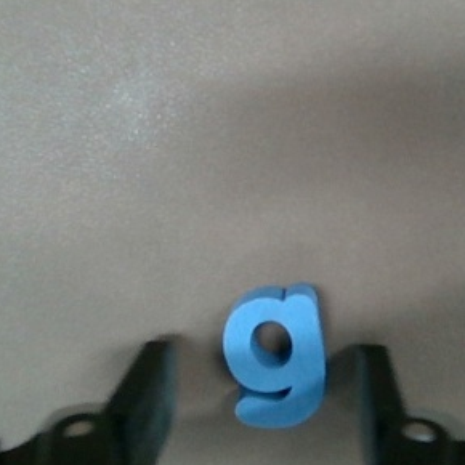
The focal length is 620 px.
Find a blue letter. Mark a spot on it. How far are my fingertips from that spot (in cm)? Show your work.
Where the fingertips would meet: pixel (264, 394), depth ≈ 16.4 cm
Blue letter: pixel (283, 385), depth ≈ 15.0 cm
Forward = object depth − fingertip depth = 15.0 − 16.4 = -1.4 cm
Right of the fingertips ≈ 0.5 cm
Down from the fingertips ≈ -0.7 cm
Straight-line distance = √(forward² + right² + down²) = √((-1.4)² + 0.5² + (-0.7)²) = 1.6 cm
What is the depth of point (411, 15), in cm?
14.7
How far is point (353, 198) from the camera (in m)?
0.152
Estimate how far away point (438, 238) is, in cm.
15.2
